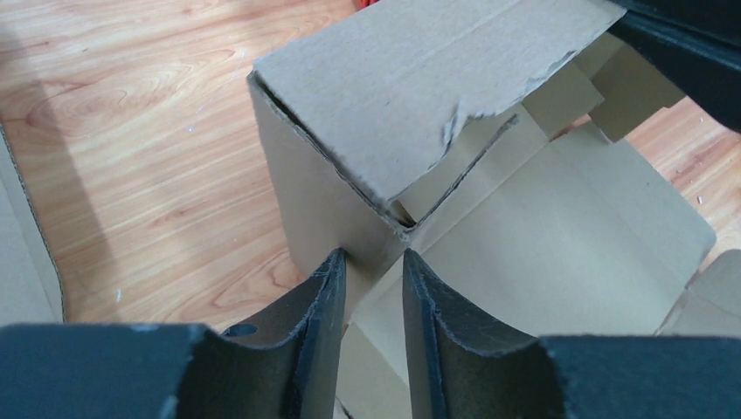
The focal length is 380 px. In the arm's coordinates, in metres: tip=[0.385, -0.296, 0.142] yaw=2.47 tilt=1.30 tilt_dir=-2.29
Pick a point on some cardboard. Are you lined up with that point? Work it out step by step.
Cardboard: at (29, 278)
Where the gripper would land, going straight down: (373, 257)
Error right in the picture ≈ -0.185 m
Error up in the picture ≈ 0.006 m, ignoring height (the point only appears below the landing spot because of the viewpoint)
Picture right, in the arm's axes = (cos(yaw), sin(yaw)) = (cos(2.47), sin(2.47)) = (-0.783, 0.622)
Picture up, in the arm's axes = (-sin(yaw), cos(yaw)) = (-0.622, -0.783)
Move = error right × picture right + error up × picture up = -0.185 × (-0.783, 0.622) + 0.006 × (-0.622, -0.783) = (0.141, -0.120) m
Target = tip + move = (0.385, -0.296) + (0.141, -0.120) = (0.526, -0.416) m
Length of the move = √(0.141² + (-0.120)²) = 0.185 m
Lined up (within 0.02 m)? 0.185 ≥ 0.02, so no
